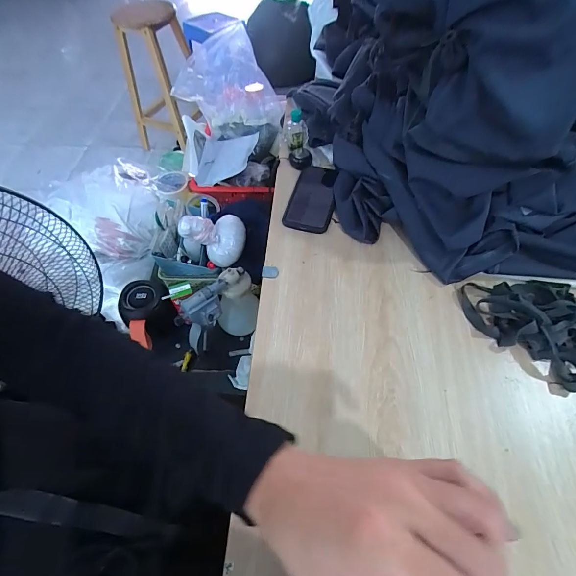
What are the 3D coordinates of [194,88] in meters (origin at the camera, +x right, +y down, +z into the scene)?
(-0.303, -0.643, 1.091)

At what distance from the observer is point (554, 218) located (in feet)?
1.600

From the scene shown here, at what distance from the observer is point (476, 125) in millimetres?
409

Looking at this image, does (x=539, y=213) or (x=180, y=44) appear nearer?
(x=539, y=213)

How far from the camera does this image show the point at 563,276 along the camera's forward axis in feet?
1.615

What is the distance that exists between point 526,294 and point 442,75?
1.041ft

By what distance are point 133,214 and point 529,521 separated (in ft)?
4.365

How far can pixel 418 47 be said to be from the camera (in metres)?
0.444

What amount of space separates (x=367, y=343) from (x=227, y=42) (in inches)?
44.94

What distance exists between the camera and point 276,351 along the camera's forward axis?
44.1 centimetres

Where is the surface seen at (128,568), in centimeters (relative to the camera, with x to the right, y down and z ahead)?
(-16.8, 29.6, 35.6)

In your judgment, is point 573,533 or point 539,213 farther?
point 539,213

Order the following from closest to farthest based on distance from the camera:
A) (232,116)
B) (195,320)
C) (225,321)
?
(195,320)
(225,321)
(232,116)

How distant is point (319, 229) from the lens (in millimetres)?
560

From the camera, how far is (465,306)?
47.8 centimetres

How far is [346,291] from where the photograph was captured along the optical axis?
1.624ft

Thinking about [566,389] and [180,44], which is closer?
[566,389]

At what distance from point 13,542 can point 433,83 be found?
681mm

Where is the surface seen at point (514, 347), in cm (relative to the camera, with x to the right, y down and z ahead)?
(29.3, 7.7, 43.7)

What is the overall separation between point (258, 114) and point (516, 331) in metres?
0.948

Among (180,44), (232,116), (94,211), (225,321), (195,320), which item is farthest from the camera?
(180,44)

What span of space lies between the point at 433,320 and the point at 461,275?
89mm

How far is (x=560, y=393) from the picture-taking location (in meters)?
0.408
